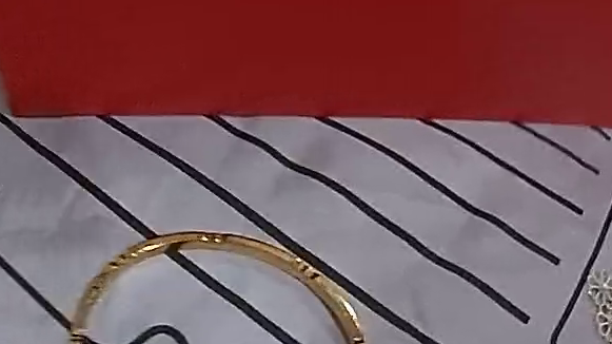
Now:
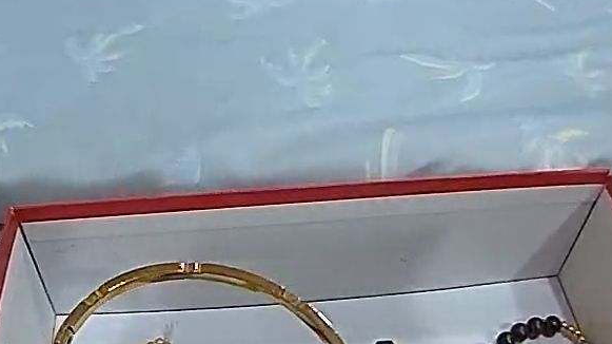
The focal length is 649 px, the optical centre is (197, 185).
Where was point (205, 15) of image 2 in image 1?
out of view
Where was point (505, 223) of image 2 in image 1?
out of view
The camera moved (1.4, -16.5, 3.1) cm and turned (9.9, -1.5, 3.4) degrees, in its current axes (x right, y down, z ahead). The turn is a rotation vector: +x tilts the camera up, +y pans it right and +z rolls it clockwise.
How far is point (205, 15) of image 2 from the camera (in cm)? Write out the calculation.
Same point in image 1: out of view, so can't triangulate
Depth ≈ 35.4 cm
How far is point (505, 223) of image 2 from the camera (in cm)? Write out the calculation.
Same point in image 1: out of view, so can't triangulate
Depth ≈ 23.0 cm
